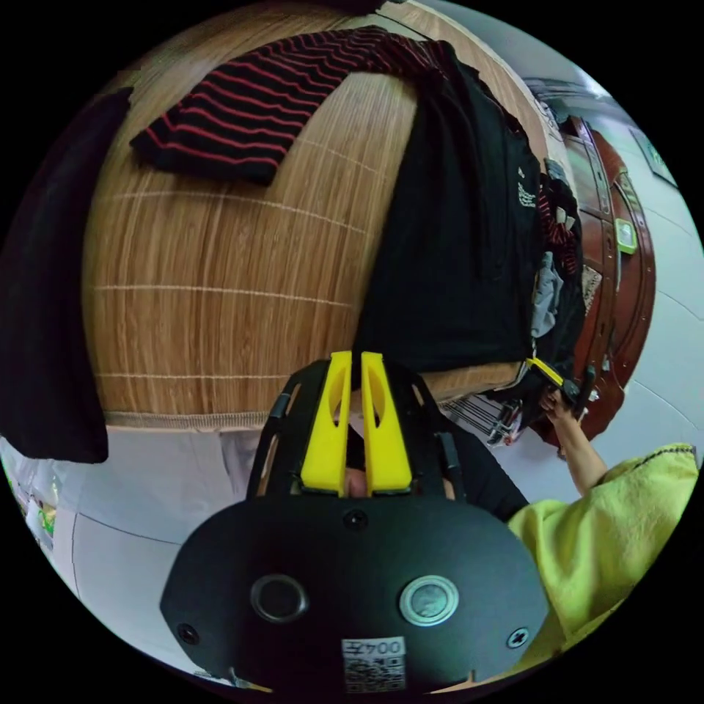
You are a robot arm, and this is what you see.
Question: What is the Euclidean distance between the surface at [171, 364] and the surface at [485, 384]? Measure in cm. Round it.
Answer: 59 centimeters

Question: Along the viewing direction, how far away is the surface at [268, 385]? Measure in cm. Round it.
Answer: 21 centimeters

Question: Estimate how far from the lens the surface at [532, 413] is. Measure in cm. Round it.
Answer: 81 centimeters

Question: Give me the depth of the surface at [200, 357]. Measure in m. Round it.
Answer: 0.17 meters

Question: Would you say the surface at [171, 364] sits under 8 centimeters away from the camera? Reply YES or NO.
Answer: NO

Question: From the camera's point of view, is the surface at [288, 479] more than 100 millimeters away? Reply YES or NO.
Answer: NO

